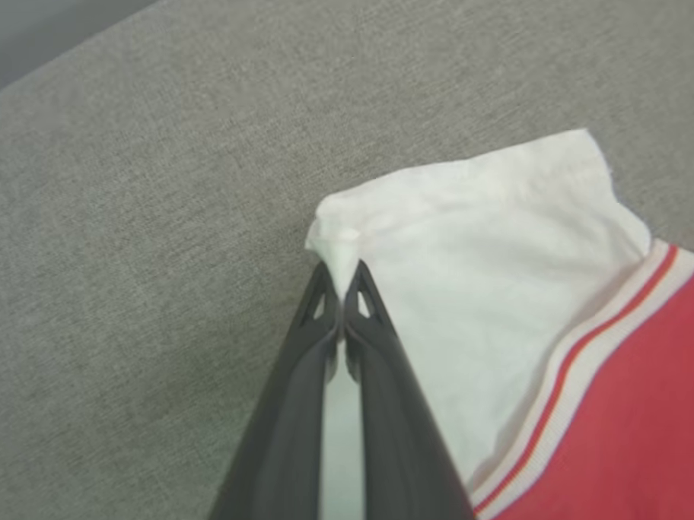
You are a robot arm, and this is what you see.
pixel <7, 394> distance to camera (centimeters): 12.2
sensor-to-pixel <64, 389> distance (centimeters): 12.3
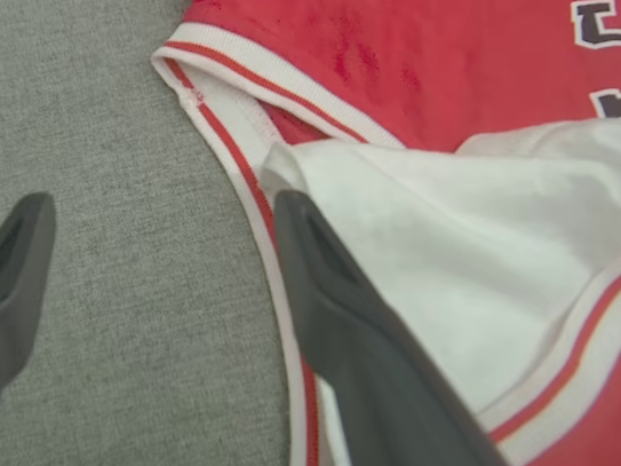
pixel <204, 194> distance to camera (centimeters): 17.9
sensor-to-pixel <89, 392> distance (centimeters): 15.5
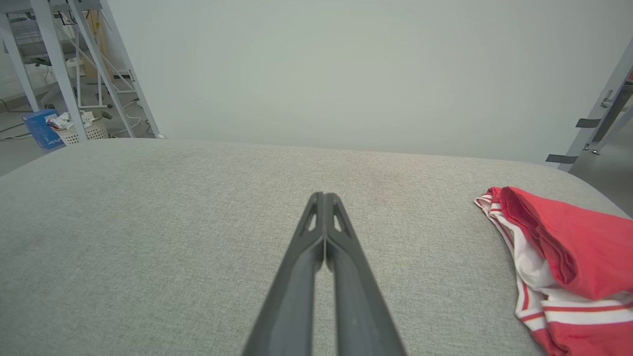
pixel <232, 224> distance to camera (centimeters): 28.9
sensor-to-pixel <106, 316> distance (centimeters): 20.9
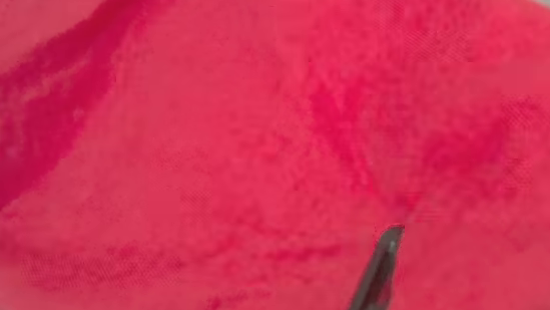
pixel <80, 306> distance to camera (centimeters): 17.0
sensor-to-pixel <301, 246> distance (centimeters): 13.5
